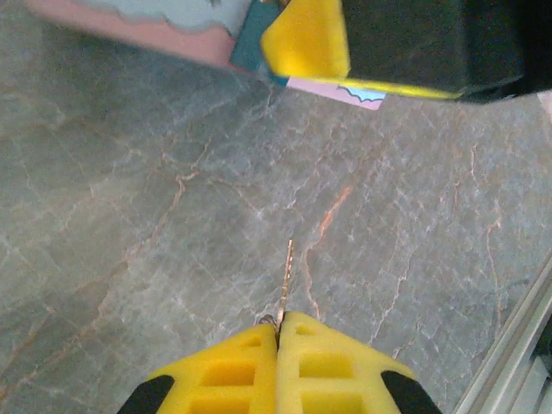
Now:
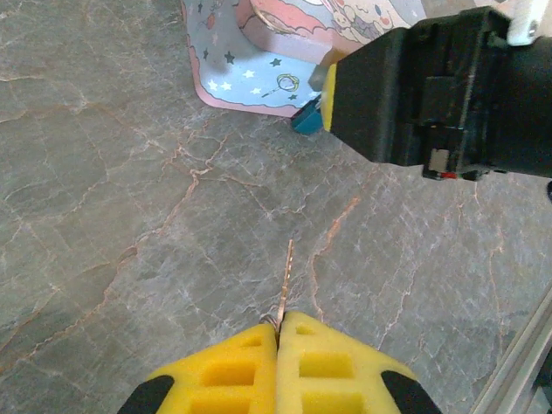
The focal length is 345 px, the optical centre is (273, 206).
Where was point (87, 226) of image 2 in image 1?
[76, 245]
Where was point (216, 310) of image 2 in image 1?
[211, 314]
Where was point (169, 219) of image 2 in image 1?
[157, 229]
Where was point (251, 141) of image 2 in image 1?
[237, 139]
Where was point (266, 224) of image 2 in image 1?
[257, 224]
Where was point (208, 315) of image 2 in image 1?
[203, 320]
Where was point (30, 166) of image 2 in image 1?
[12, 190]
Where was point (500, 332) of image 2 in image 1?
[498, 307]
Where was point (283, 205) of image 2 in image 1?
[273, 203]
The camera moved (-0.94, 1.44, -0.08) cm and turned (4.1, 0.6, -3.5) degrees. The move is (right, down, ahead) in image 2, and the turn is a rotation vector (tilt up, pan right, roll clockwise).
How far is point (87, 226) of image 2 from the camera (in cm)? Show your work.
Match in image 1: (76, 245)
Lens distortion: small
With the camera's turn undone = (76, 245) rotated by (-4.1, -0.6, 3.5) degrees = (66, 258)
Shift in y = 258 − 226 = 32 px
Pixels from centre = 258 − 206 = 52 px
Depth = (focal length × move down − pixels from centre × move ahead) ÷ shift = (345 × 1.44 − 52 × (-0.08)) ÷ 32 = (496.8 − (-4.16)) ÷ 32 = 500.96 ÷ 32 = 15.7 cm
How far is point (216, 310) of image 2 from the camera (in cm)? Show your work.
Match in image 1: (211, 314)
Lens distortion: small
With the camera's turn undone = (211, 314) rotated by (-4.1, -0.6, 3.5) degrees = (198, 338)
Shift in y = 338 − 310 = 28 px
Pixels from centre = 338 − 206 = 132 px
Depth = (focal length × move down − pixels from centre × move ahead) ÷ shift = (345 × 1.44 − 132 × (-0.08)) ÷ 28 = (496.8 − (-10.56)) ÷ 28 = 507.36 ÷ 28 = 18.1 cm
